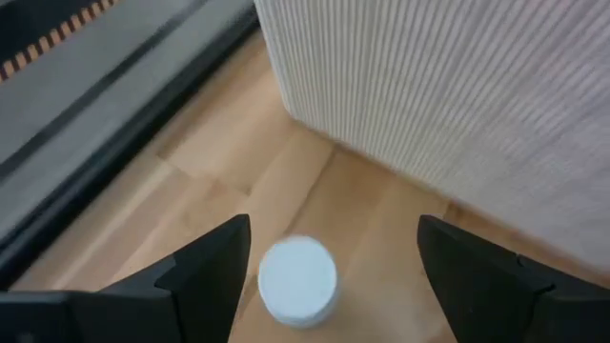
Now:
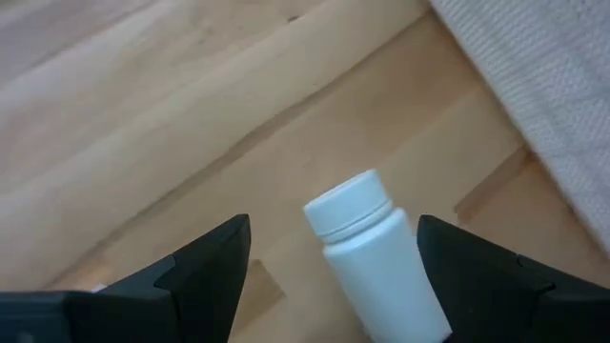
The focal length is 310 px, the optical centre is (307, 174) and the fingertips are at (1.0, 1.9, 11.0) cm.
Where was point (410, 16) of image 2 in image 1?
[324, 155]
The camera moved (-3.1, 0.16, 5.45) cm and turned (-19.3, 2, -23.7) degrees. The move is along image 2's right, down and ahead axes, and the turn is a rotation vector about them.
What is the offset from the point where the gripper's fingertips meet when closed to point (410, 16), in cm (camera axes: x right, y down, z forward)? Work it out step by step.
Match in image 1: (324, 155)
Lens distortion: small
With the camera's turn undone = (324, 155) rotated by (19.3, -2, 23.7) degrees = (343, 54)
Disparity in x = 343 - 410 = -67 px
Pixels from centre = 343 - 307 = 36 px
Depth = (focal length * move right - pixels from centre * move ahead) / disparity = (310 * (-3.1) - 36 * 5.45) / (-67) = (-961 - 196.2) / (-67) = -1157.2 / (-67) = 17.3 cm
Right of the camera = (x - centre x) * depth / focal length = (410 - 307) * 17.3 / 310 = 5.7 cm
Down from the camera = (y - centre y) * depth / focal length = (16 - 174) * 17.3 / 310 = -8.8 cm
From the fingertips = (right, down, depth) - fingertips = (5.7, -8.8, 17.3) - (1.0, 1.9, 11.0) = (4.7, -10.7, 6.3) cm
Between the fingers? no
